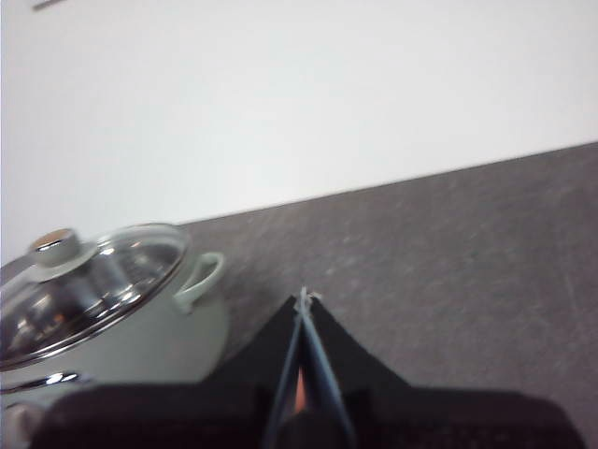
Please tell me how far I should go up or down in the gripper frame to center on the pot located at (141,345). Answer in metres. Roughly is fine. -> Move 0.16 m down.
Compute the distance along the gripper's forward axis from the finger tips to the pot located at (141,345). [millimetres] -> 191 mm from the fingertips.
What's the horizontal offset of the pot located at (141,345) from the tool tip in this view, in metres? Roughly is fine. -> Roughly 0.14 m left.
